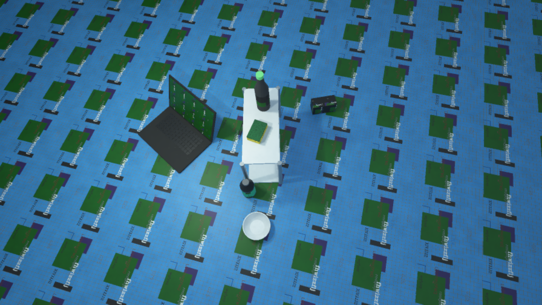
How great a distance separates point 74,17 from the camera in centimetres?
207.1

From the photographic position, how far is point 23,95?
72.51 inches

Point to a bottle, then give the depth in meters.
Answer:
(247, 188), 1.425 meters

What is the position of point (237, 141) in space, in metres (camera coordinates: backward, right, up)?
(-1.659, -0.177, 0.056)

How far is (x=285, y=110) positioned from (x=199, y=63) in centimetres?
60.7

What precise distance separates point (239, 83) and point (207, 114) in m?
0.356

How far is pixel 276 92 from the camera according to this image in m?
1.453

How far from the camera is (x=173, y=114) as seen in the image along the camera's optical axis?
172.9cm

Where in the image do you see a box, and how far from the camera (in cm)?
(323, 104), 163.9 cm

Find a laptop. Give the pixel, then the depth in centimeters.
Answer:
(181,127), 169.3 centimeters

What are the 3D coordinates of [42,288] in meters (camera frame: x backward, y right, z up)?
(-1.417, -1.027, -0.611)

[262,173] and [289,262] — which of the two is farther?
[262,173]

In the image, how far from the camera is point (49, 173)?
163.7cm

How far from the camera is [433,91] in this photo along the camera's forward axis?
1725 millimetres

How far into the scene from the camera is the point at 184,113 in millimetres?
1682

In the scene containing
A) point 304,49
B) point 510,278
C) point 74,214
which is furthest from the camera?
point 304,49

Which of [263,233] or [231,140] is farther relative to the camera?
[231,140]

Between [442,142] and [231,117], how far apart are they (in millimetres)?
1100

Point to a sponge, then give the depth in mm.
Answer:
[257, 131], 1345 mm

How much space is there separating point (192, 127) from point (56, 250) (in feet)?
2.818

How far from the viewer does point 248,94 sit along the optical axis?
145.7 cm
